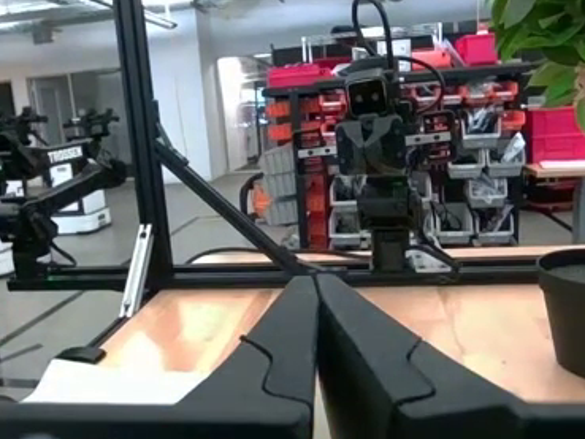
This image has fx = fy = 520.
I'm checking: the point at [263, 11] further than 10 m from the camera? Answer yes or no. No.
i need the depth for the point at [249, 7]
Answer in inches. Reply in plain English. The estimated depth of the point at [249, 7] from the camera is 190.0 in.
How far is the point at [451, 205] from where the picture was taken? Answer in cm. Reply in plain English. The camera is separated from the point at [451, 205] by 221.3 cm.
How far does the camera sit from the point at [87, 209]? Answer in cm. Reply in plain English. The estimated depth of the point at [87, 209] from the camera is 386.2 cm.
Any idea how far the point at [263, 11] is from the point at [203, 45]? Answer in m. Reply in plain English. The Euclidean distance from the point at [263, 11] to the point at [203, 45] measures 0.659 m.
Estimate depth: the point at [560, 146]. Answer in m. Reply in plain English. The point at [560, 146] appears at a camera distance of 2.182 m.
